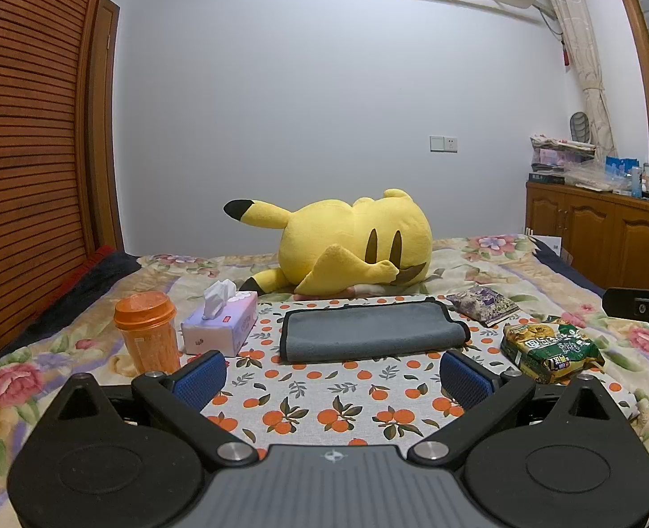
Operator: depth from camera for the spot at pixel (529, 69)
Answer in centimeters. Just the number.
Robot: 160.4
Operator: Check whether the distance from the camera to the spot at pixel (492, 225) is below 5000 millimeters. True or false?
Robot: True
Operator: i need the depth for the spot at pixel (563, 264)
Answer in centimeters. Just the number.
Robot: 91.7
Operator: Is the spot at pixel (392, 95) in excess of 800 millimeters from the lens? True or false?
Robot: True
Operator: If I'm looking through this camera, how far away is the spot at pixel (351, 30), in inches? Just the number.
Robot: 62.0
